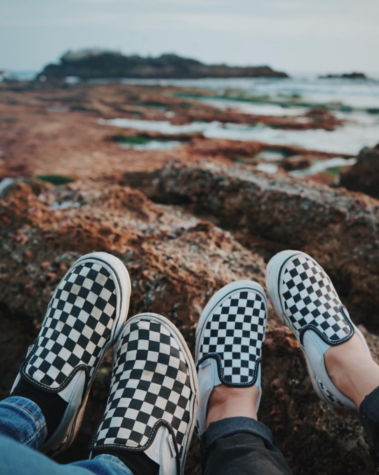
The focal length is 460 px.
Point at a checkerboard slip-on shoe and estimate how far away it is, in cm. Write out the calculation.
Location: (77, 337)
Endpoints: (42, 449), (103, 252)
Apparent size = √((103 - 42)² + (449 - 252)²) = 206 px
Actual size ≈ 26.3 cm
Distance from the camera = focal length · actual size / apparent size = 460 · 26.3 / 206 = 58.7 cm
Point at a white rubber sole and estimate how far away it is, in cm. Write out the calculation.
Location: (116, 327)
Endpoints: (62, 452), (117, 258)
Apparent size = √((117 - 62)² + (452 - 258)²) = 202 px
Actual size ≈ 26.4 cm
Distance from the camera = focal length · actual size / apparent size = 460 · 26.4 / 202 = 60.1 cm
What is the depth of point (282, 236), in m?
0.81
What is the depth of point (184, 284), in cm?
61.6
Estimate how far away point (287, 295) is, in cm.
62.8
